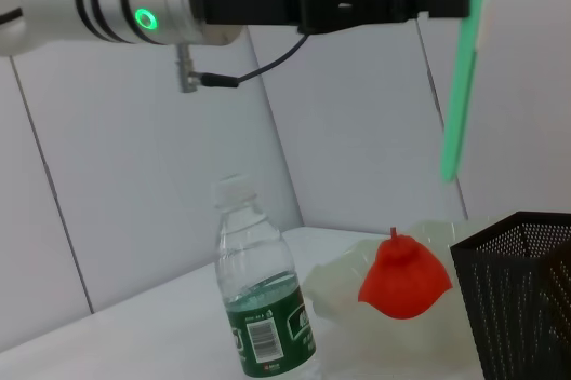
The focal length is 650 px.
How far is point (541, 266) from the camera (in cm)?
36.4
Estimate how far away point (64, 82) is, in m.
0.895
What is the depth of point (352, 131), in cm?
89.7
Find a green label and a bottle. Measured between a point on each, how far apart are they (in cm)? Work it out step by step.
Green label: pixel (274, 341), depth ≈ 48.9 cm
Bottle: pixel (255, 267), depth ≈ 49.2 cm
Gap in the image plane ≈ 5.6 cm
Depth gap = 49.2 - 48.9 = 0.3 cm
Straight-line distance = √(gap in the image plane² + depth gap²) = √(5.6² + 0.3²) = 5.6 cm
